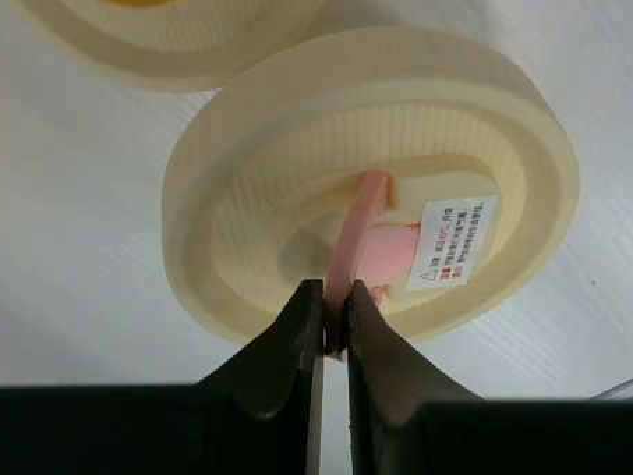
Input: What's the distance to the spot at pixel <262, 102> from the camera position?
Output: roughly 0.114 m
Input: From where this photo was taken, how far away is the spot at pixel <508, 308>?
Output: roughly 0.260 m
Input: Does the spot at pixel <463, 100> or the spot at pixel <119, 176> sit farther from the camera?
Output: the spot at pixel <119, 176>
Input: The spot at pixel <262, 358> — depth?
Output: roughly 0.090 m
